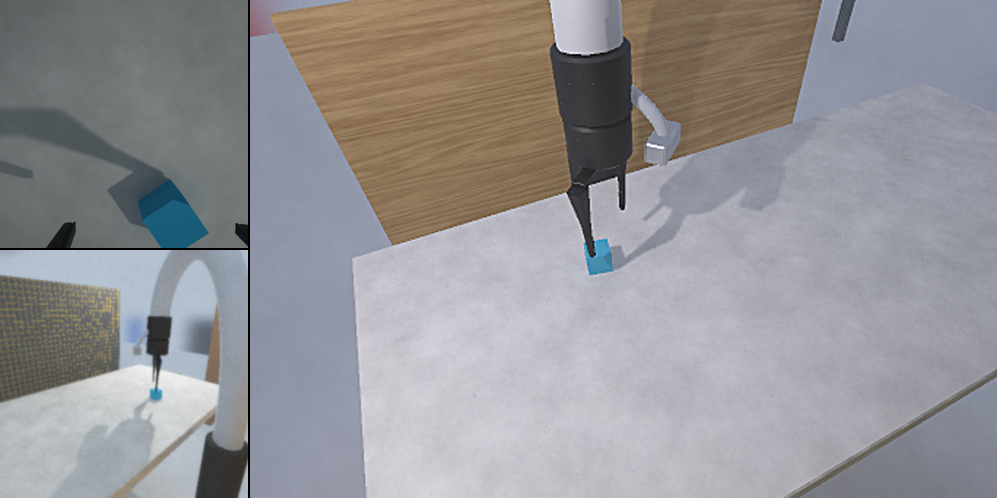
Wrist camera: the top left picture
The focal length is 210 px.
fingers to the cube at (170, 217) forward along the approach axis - 1.8 centimeters
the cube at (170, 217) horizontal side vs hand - Right
